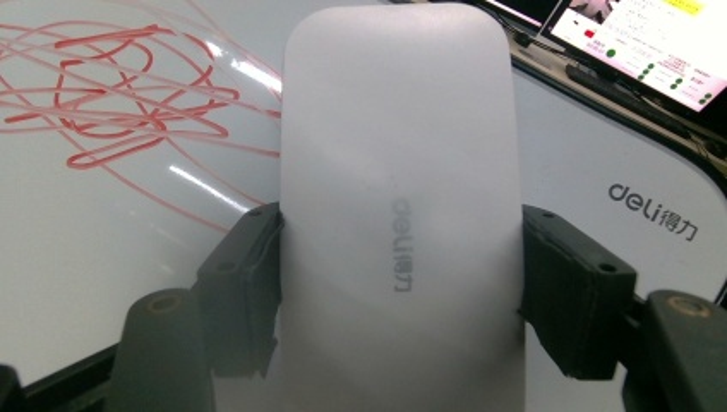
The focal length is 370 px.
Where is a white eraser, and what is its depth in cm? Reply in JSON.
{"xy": [402, 244], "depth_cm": 8.8}
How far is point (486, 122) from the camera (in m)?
0.091
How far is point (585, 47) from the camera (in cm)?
133.0
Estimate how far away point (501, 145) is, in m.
0.091
